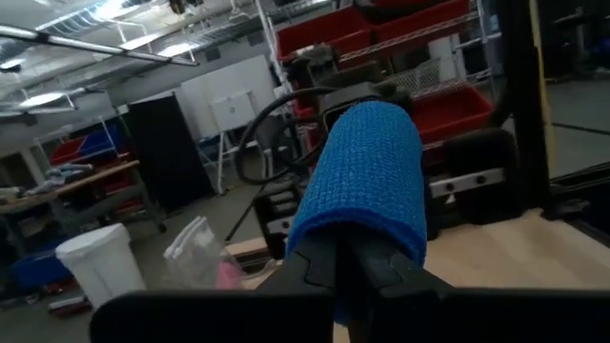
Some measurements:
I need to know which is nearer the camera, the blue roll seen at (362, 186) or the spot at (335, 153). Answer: the blue roll seen at (362, 186)
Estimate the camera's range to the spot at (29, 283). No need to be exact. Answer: 2.5 m
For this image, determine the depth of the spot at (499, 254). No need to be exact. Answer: 0.5 m
